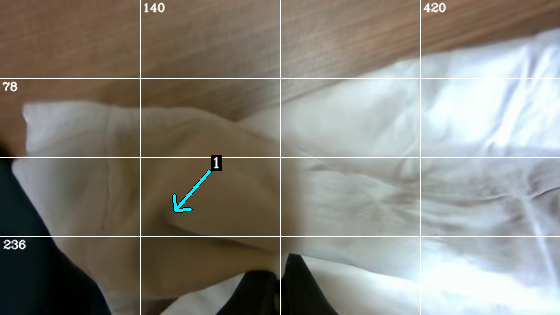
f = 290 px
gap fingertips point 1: 9cm
